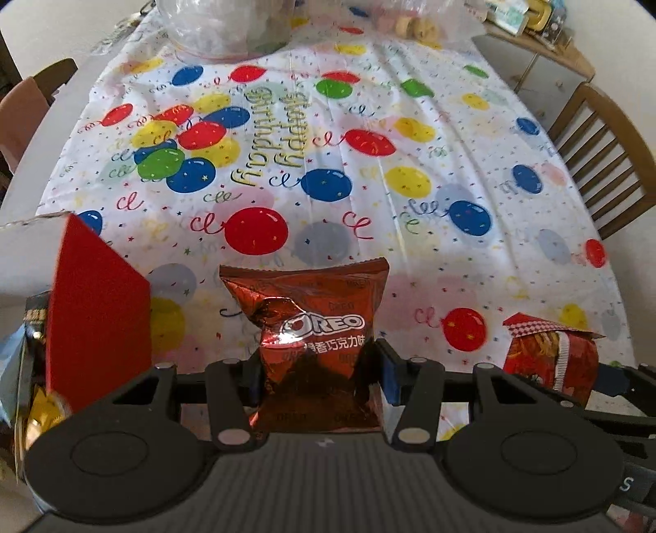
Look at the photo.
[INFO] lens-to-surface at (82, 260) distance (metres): 0.13
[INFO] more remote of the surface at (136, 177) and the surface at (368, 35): surface at (368, 35)
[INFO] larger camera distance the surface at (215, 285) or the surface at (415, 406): surface at (215, 285)
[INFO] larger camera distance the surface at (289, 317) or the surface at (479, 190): surface at (479, 190)
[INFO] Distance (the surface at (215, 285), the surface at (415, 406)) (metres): 0.19
